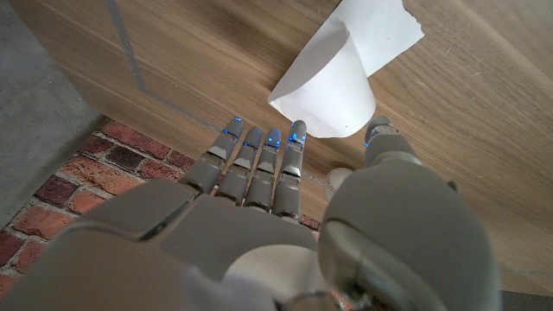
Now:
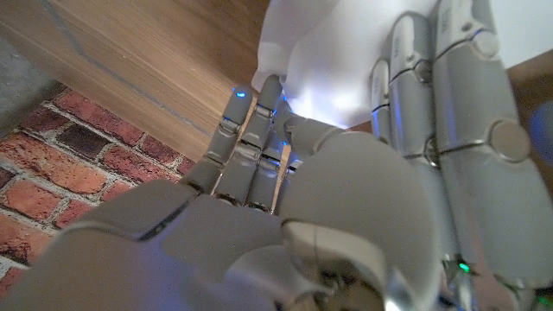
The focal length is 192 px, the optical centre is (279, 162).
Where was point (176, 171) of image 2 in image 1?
hidden
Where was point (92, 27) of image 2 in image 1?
[162, 68]
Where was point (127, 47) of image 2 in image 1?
[182, 76]
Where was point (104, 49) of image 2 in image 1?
[166, 80]
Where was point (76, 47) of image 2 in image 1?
[145, 83]
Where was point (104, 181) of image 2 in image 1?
hidden
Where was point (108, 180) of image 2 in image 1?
hidden
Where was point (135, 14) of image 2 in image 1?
[192, 57]
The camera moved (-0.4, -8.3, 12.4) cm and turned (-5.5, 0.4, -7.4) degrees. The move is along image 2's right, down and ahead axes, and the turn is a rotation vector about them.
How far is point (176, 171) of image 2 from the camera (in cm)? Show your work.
In image 1: hidden, so can't triangulate
Depth: about 52.2 cm
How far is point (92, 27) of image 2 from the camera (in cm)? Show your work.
In image 1: (162, 68)
Lens distortion: small, but non-square pixels can throw off triangulation
Depth: about 17.1 cm
